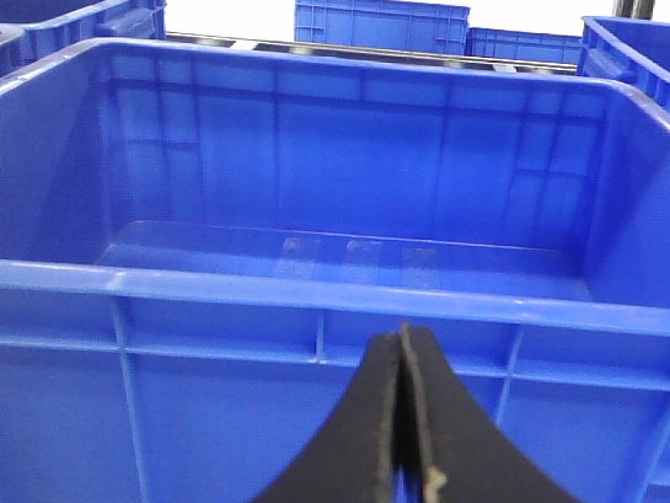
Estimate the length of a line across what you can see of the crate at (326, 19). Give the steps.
True span ≈ 43.4 cm
Opposite edges: (296, 16), (466, 31)
Span in pixels = √((466 - 296)² + (31 - 16)²) = 171 px
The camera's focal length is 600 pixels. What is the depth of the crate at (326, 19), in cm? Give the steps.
Distance from the camera = focal length · true span / span in pixels = 600 · 43.4 / 171 = 152.3 cm
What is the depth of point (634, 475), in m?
0.24
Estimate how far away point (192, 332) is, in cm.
21.3
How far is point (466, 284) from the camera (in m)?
0.50
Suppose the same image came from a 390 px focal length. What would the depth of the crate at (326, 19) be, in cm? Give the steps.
Distance from the camera = focal length · true span / span in pixels = 390 · 43.4 / 171 = 99.0 cm
